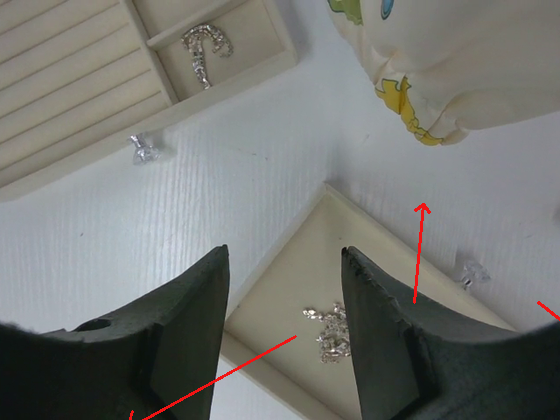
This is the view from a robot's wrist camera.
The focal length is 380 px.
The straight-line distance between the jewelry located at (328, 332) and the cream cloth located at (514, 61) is 22.1 cm.
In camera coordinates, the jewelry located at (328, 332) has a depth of 26.5 cm.
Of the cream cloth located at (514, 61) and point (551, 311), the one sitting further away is point (551, 311).
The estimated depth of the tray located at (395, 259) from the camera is 25.5 cm.
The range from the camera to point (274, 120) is 25.2 cm.
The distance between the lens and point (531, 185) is 24.4 cm.
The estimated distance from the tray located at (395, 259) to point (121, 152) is 20.2 cm.
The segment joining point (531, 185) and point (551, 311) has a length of 9.0 cm.
